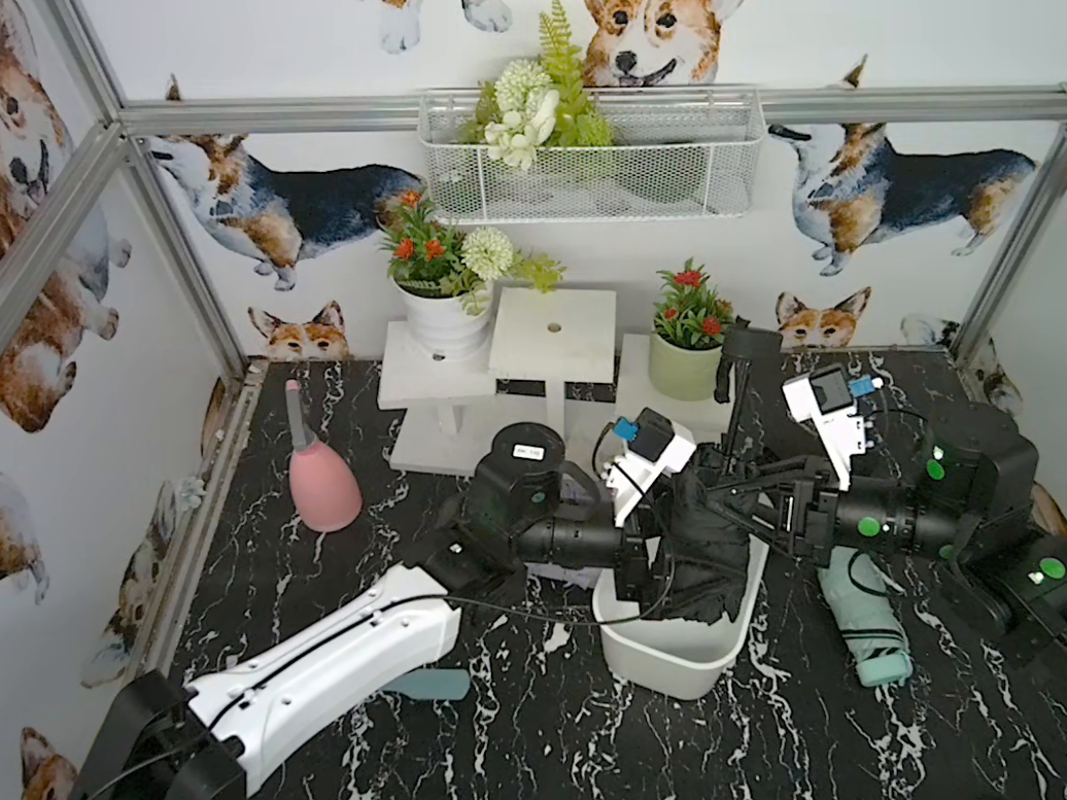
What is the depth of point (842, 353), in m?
1.26
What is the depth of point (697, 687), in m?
0.88
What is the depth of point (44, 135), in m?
0.83
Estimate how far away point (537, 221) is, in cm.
93.4
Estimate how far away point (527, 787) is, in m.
0.83
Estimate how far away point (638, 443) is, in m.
0.61
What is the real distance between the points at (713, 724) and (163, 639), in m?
0.68
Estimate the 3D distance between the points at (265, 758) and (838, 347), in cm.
108.9
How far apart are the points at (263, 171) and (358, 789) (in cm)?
77.5
